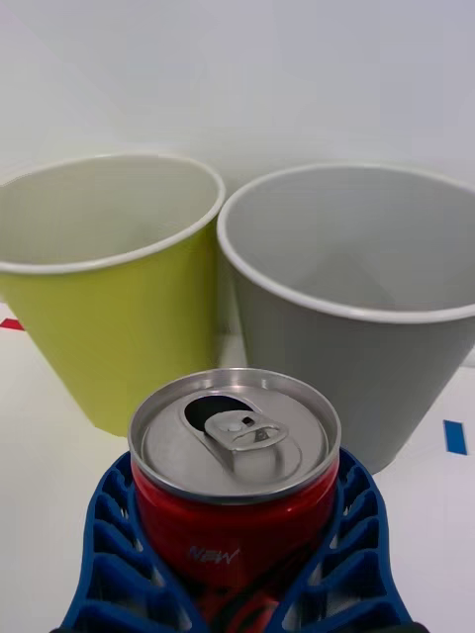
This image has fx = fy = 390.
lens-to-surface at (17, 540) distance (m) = 0.335
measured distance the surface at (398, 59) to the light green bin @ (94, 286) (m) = 0.272
